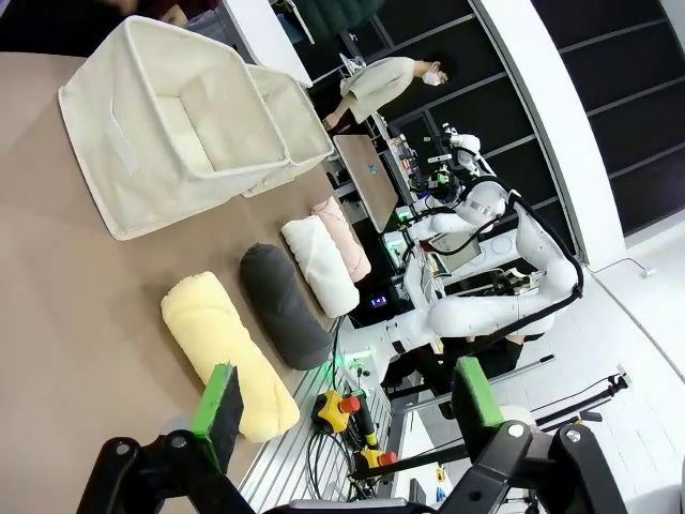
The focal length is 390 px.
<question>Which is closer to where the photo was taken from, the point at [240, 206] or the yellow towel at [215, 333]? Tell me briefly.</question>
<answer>Should be the yellow towel at [215, 333].</answer>
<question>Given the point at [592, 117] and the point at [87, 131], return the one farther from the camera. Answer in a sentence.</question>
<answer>The point at [592, 117] is further.</answer>
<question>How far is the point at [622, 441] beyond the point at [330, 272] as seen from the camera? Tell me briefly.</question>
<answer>About 117 cm further away.</answer>
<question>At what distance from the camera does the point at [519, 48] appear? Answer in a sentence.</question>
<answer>I'd estimate 331 cm.</answer>
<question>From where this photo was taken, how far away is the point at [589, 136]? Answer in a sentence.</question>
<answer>Its depth is about 350 cm.</answer>
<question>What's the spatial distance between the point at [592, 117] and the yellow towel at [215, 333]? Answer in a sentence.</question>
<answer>They're about 452 cm apart.</answer>
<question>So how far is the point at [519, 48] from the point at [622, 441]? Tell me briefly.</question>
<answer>Estimated: 370 cm.</answer>
